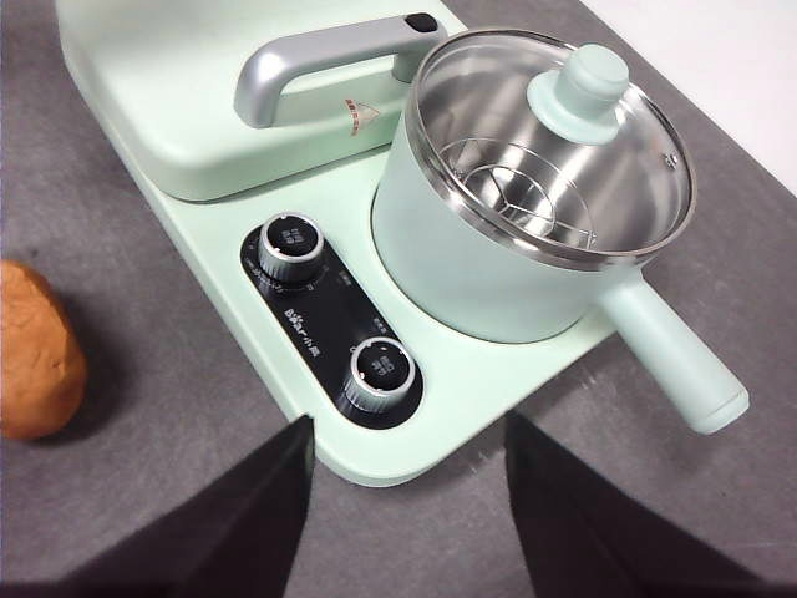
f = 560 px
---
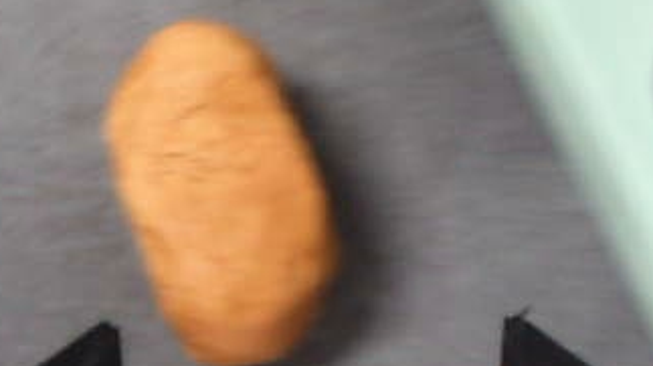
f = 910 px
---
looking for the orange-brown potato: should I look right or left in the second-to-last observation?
left
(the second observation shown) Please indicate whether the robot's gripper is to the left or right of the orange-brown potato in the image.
right
